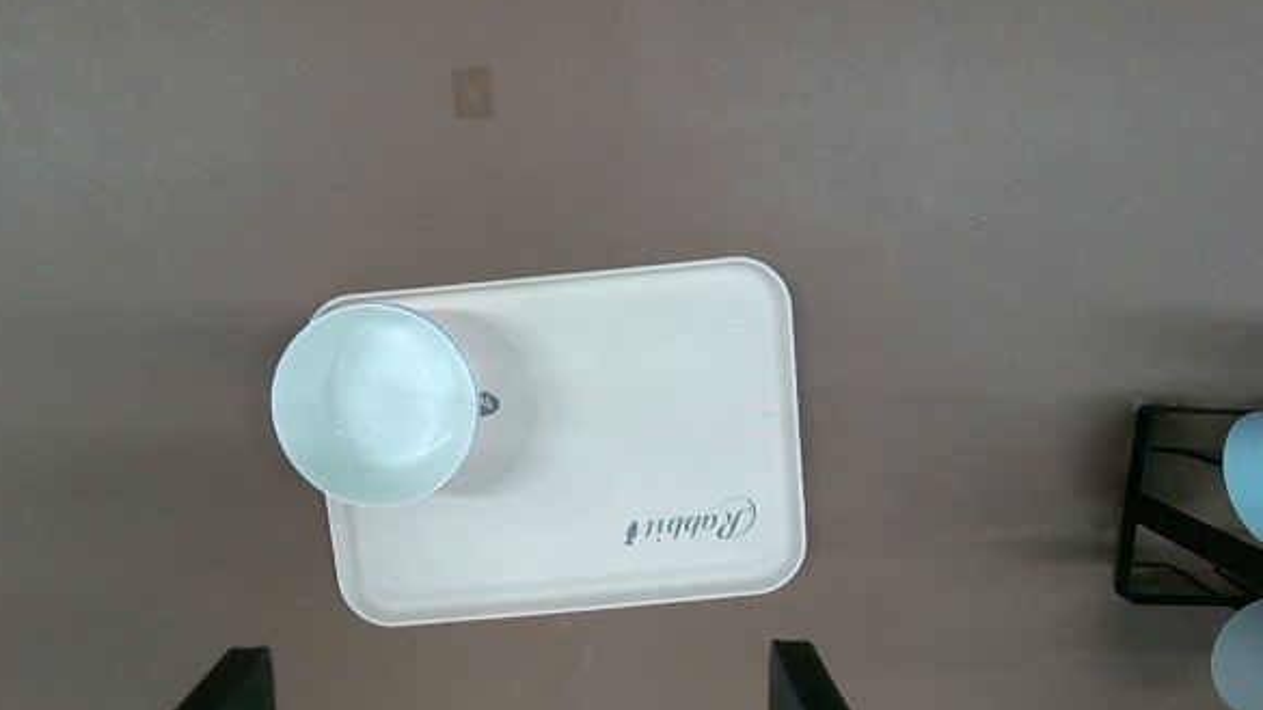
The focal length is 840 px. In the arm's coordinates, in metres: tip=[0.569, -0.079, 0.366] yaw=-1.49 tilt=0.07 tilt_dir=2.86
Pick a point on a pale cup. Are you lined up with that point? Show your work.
Pale cup: pixel (376, 406)
Spot straight below the gripper: (578, 349)
Gap right in the image ≈ -0.126 m
Gap up in the image ≈ -0.031 m
Image right, in the arm's axes = (cos(yaw), sin(yaw)) = (cos(-1.49), sin(-1.49)) = (0.081, -0.997)
Image up, in the arm's axes = (-sin(yaw), cos(yaw)) = (0.997, 0.081)
Move = gap right · image right + gap up · image up = -0.126 · (0.081, -0.997) + (-0.031) · (0.997, 0.081) = (-0.041, 0.123) m
Goal = tip + move = (0.569, -0.079) + (-0.041, 0.123) = (0.528, 0.044) m
Distance to move = √((-0.041)² + 0.123²) = 0.130 m
Lined up (within 0.02 m)? 0.130 ≥ 0.02, so no
